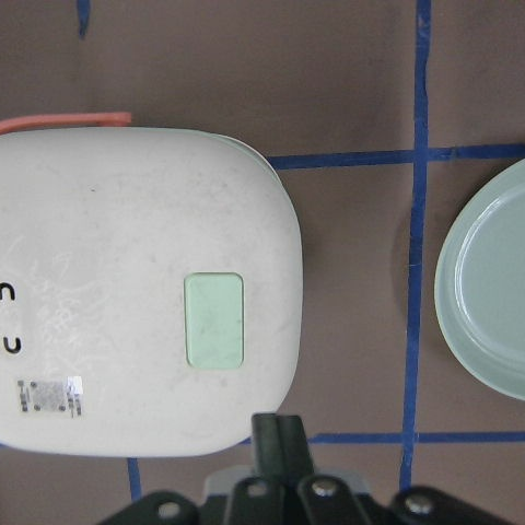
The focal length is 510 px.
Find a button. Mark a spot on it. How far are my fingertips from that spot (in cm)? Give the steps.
Where the fingertips would meet: at (277, 449), depth ≈ 16.0 cm
Button: at (212, 294), depth ≈ 21.9 cm
Forward = object depth - fingertip depth = 21.9 - 16.0 = 5.9 cm
Right of the fingertips ≈ -2.4 cm
Down from the fingertips ≈ -4.5 cm
Total distance = sqrt(forward^2 + right^2 + down^2) = sqrt(5.9^2 + (-2.4)^2 + (-4.5)^2) = 7.8 cm
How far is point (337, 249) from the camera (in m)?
0.397
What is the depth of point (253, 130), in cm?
37.8
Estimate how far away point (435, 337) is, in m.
0.410
